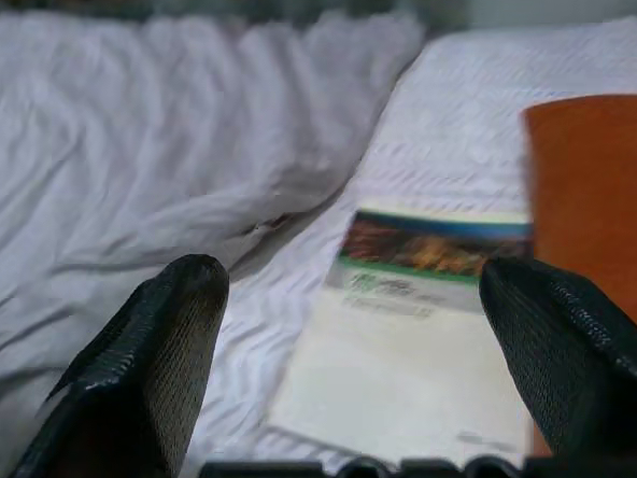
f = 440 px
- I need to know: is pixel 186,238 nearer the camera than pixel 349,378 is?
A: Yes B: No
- B
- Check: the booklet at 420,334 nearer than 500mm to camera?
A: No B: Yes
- B
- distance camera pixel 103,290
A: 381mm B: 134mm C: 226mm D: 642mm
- A
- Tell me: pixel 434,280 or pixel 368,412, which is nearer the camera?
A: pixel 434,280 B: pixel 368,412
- B
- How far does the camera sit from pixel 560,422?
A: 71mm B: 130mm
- A
